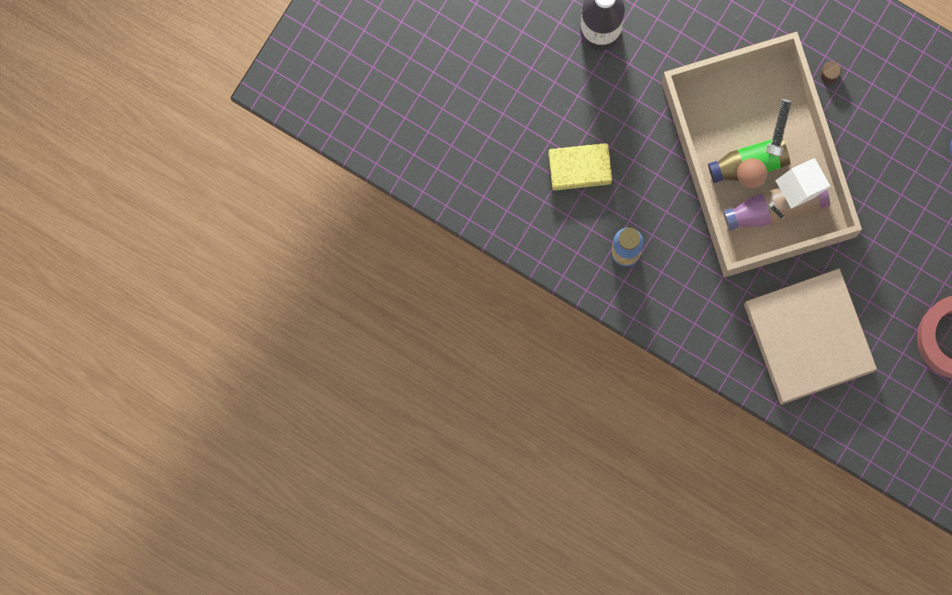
Input: please estimate depth for the bottle @ (627, 247)
Options: 14 feet | 10 feet | 6 feet
Output: 14 feet
Input: Please tell me the depth of the cube @ (802, 183) as seen from the camera.
Options: 15 feet | 8 feet
Output: 15 feet
Input: What's the camera depth reading for the surface at (148, 36)?
Options: 8 feet | 17 feet
Output: 17 feet
Input: Give me the range from the camera to the surface at (786, 203).
Options: 15 feet | 8 feet | 5 feet
Output: 15 feet
Input: Estimate how far the bottle @ (627, 247) lies from the cube @ (802, 183) in the physical scene. I need it in feet. No need to be exact.
Output: 1 foot.
